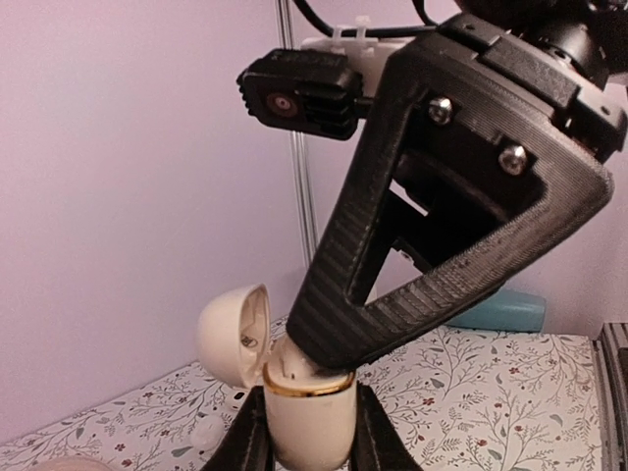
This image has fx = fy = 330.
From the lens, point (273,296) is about 822 millimeters away.
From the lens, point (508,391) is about 401 millimeters away.
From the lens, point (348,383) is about 67 millimeters away.
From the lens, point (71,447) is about 338 millimeters away.
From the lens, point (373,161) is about 72 millimeters away.
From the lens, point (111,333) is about 499 millimeters away.
